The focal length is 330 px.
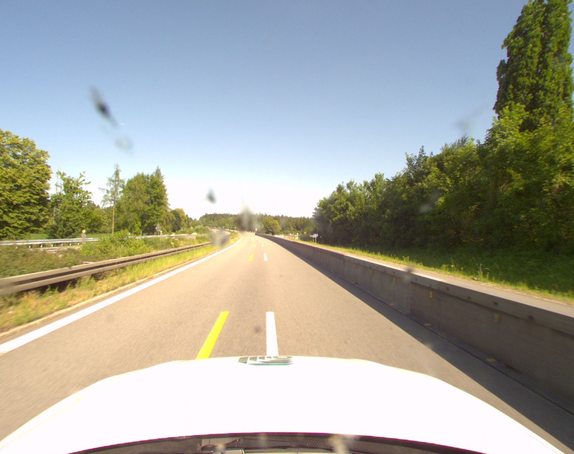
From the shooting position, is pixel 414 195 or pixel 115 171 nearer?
pixel 414 195

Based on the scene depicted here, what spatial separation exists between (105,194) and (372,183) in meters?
35.7

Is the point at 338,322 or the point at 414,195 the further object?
the point at 414,195

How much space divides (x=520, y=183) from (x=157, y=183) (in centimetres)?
5442

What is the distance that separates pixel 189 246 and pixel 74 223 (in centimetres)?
2071

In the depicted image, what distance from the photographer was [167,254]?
15.1m

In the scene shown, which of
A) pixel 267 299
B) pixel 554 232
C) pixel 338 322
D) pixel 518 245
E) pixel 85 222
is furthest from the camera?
pixel 85 222

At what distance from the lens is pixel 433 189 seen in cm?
2290

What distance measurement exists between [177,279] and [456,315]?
8.40 metres

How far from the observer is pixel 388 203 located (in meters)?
33.8

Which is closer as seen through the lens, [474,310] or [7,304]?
[474,310]

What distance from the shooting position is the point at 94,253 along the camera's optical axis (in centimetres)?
1035

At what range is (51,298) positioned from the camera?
21.8 ft

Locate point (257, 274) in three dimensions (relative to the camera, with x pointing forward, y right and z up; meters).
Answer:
(11.97, -1.13, -1.71)

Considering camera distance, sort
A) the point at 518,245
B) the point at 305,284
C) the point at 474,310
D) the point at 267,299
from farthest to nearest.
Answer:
the point at 518,245 → the point at 305,284 → the point at 267,299 → the point at 474,310

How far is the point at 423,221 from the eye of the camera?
25645 mm

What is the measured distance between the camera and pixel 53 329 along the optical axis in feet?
16.6

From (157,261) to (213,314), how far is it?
7.03 meters

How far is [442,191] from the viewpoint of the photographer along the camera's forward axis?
72.8ft

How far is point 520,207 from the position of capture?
1713 cm

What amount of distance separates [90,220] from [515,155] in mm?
42545

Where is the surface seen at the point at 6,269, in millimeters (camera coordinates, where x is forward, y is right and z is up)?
(6115, -5559, -832)

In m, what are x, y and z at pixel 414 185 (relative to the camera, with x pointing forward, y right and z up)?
(26.93, 9.82, 3.16)
